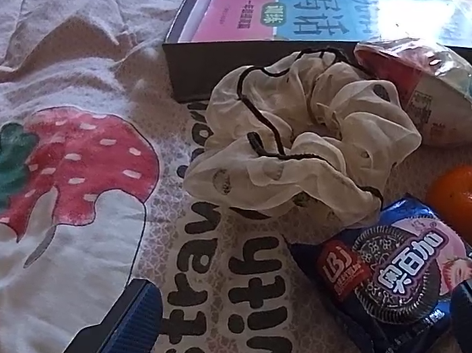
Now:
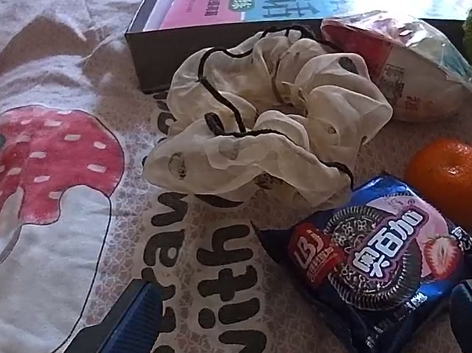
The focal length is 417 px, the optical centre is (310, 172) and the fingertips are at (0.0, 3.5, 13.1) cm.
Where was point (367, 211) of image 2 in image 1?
[392, 231]
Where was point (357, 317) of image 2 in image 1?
[379, 330]
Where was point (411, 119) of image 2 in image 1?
[435, 144]
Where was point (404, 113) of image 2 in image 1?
[429, 139]
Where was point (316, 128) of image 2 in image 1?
[350, 151]
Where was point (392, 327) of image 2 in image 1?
[410, 340]
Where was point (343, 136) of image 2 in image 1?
[375, 160]
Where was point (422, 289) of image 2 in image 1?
[440, 306]
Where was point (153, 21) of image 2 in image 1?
[187, 31]
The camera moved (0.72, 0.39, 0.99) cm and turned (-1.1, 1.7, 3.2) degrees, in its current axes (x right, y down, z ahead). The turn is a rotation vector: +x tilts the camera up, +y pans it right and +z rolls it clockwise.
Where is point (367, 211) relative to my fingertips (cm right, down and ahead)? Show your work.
In image 1: (392, 231)
Lens distortion: small
With the camera's turn undone = (392, 231) rotated by (1.1, -1.7, -3.2) degrees = (382, 218)
Shift in x = 382 − 367 = 15 px
Pixels from centre = 382 − 310 = 72 px
Depth = (focal length × move right − pixels from centre × move ahead) ÷ shift = (417 × 0.72 − 72 × 0.99) ÷ 15 = (300.24 − 71.28) ÷ 15 = 228.96 ÷ 15 = 15.3 cm
Right of the camera = (x − centre x) × depth ÷ focal length = (367 − 310) × 15.3 ÷ 417 = 2.1 cm
Down from the camera = (y − centre y) × depth ÷ focal length = (211 − 172) × 15.3 ÷ 417 = 1.4 cm
From the fingertips = (right, down, depth) − fingertips = (2.1, 1.4, 15.3) − (0.0, 3.5, 13.1) = (2.1, -2.1, 2.2) cm
If I closed now, would that point be between the fingertips? no
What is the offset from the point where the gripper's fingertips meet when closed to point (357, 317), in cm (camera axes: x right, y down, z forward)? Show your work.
In image 1: (379, 330)
Lens distortion: too large to triangulate
Depth by eye ≈ 11.8 cm
Right of the camera ≈ 1.4 cm
Down from the camera ≈ 4.3 cm
From the fingertips = (right, down, depth) − fingertips = (1.4, 4.3, 11.8) − (0.0, 3.5, 13.1) = (1.4, 0.8, -1.3) cm
If I closed now, would that point be between the fingertips? yes
